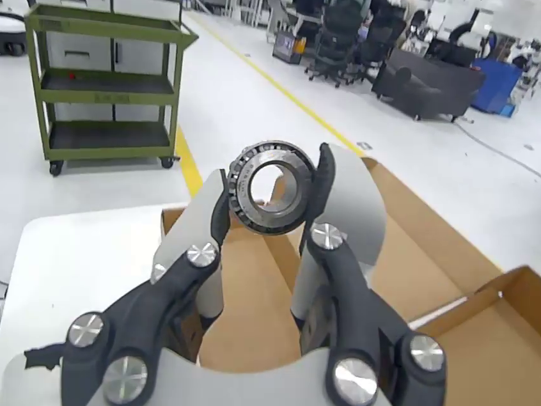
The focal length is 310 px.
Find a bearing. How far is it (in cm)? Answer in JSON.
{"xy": [240, 193], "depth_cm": 12.8}
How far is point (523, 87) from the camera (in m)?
4.587
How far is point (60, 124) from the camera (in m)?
1.771
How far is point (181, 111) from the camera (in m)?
2.477
